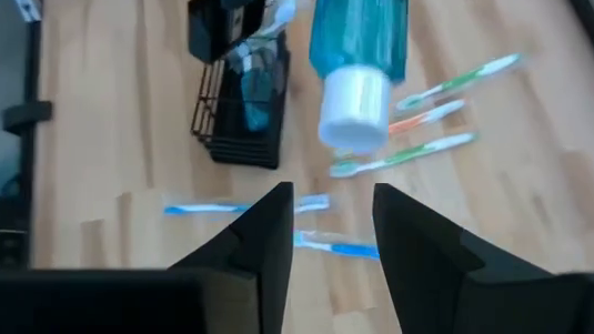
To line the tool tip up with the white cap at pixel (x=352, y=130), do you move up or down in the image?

up

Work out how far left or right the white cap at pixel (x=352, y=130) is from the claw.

right 0.5 cm

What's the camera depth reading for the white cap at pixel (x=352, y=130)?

10.9 cm

